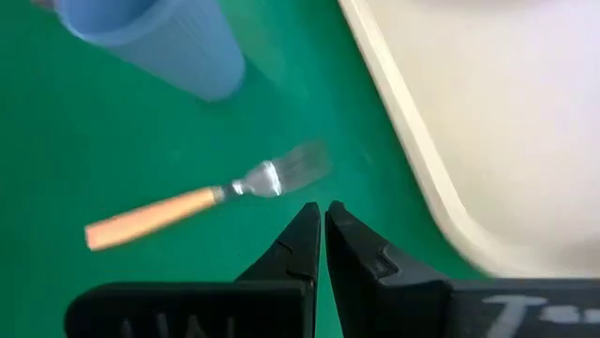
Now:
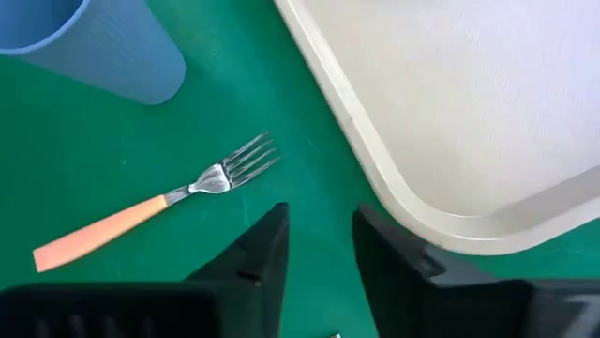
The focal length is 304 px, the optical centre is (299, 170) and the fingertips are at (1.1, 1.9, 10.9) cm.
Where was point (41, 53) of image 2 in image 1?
[128, 47]
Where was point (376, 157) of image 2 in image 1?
[432, 168]
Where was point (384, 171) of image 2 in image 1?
[439, 183]
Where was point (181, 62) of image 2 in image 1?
[241, 61]
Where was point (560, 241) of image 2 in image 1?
out of view
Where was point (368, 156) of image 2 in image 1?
[424, 167]
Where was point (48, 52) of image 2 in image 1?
[133, 45]
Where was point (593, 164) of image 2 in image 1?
out of view
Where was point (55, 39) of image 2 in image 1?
[141, 34]
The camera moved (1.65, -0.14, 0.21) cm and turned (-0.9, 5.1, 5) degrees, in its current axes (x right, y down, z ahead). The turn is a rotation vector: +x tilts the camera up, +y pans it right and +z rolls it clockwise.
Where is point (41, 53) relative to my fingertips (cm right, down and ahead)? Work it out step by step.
In image 1: (128, 47)
Lens distortion: small
With the camera's turn undone = (128, 47) rotated by (0.9, -5.1, -5) degrees = (78, 52)
Parallax in x = 78 - 41 = 37 px
Pixels from centre = 78 - 299 = -221 px
Depth = (focal length * move right - pixels from centre * move ahead) / parallax = (304 * 1.65 - (-221) * 0.21) / 37 = (501.6 - (-46.41)) / 37 = 548.01 / 37 = 14.8 cm
Right of the camera = (x - centre x) * depth / focal length = (41 - 299) * 14.8 / 304 = -12.6 cm
Down from the camera = (y - centre y) * depth / focal length = (53 - 170) * 14.8 / 304 = -5.7 cm
From the fingertips = (right, down, depth) - fingertips = (-12.6, -5.7, 14.8) - (1.1, 1.9, 10.9) = (-13.7, -7.6, 3.9) cm
Is that point where the fingertips would close? no
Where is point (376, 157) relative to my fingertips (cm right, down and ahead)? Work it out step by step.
In image 1: (432, 168)
Lens distortion: small
With the camera's turn undone = (432, 168) rotated by (0.9, -5.1, -5) degrees = (400, 153)
Parallax in x = 400 - 376 = 24 px
Pixels from centre = 400 - 299 = 101 px
Depth = (focal length * move right - pixels from centre * move ahead) / parallax = (304 * 1.65 - 101 * 0.21) / 24 = (501.6 - 21.21) / 24 = 480.39 / 24 = 20.0 cm
Right of the camera = (x - centre x) * depth / focal length = (376 - 299) * 20.0 / 304 = 5.1 cm
Down from the camera = (y - centre y) * depth / focal length = (157 - 170) * 20.0 / 304 = -0.9 cm
From the fingertips = (right, down, depth) - fingertips = (5.1, -0.9, 20.0) - (1.1, 1.9, 10.9) = (4.0, -2.8, 9.1) cm
Is that point where the fingertips would close? no
